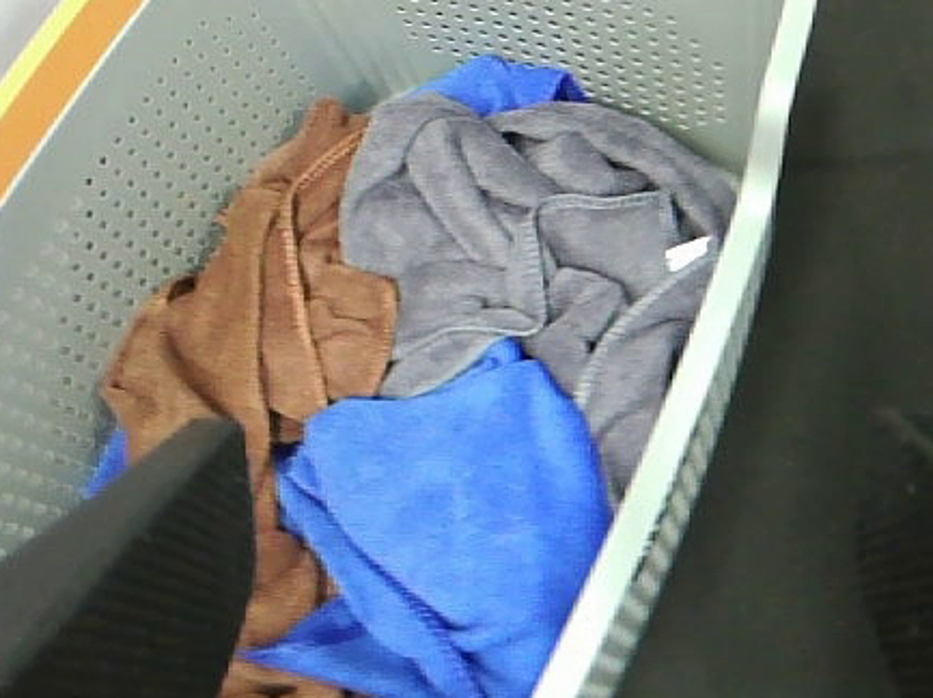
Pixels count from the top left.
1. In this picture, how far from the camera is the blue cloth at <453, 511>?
approx. 423 mm
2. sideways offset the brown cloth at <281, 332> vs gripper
left: 114 mm
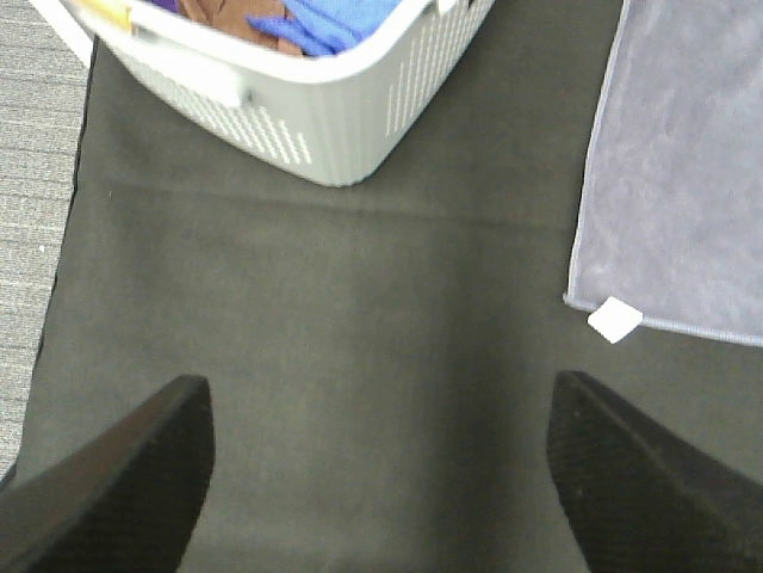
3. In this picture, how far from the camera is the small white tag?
approx. 436 mm
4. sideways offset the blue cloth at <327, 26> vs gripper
left: 32 mm
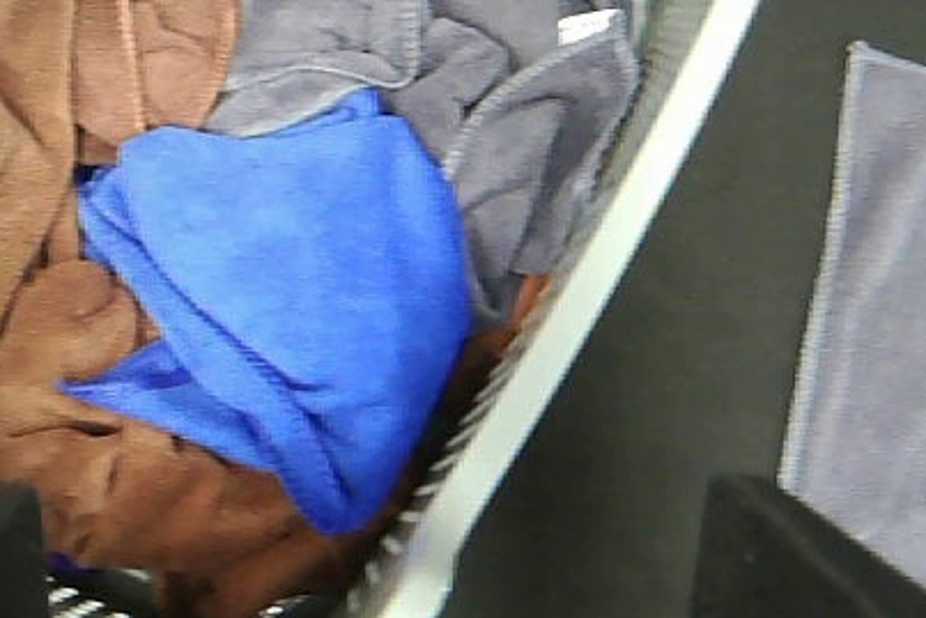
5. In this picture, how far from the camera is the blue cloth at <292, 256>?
approx. 406 mm
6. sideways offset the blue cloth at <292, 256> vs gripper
left: 23 mm
